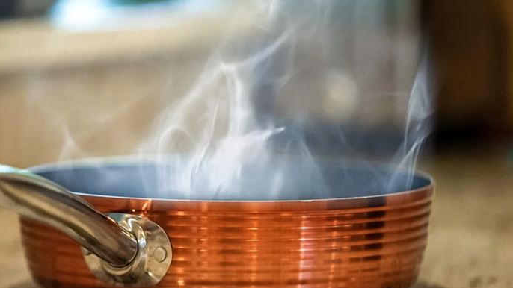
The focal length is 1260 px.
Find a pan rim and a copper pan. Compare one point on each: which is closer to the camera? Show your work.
Pan rim: at (325, 161), depth ≈ 87.3 cm
Copper pan: at (212, 234), depth ≈ 67.5 cm
Depths: 67.5 < 87.3
Answer: copper pan
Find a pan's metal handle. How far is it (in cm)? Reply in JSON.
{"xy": [72, 218], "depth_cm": 64.1}
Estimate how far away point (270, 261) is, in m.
0.677
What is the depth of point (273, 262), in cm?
67.7
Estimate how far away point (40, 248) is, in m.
0.721
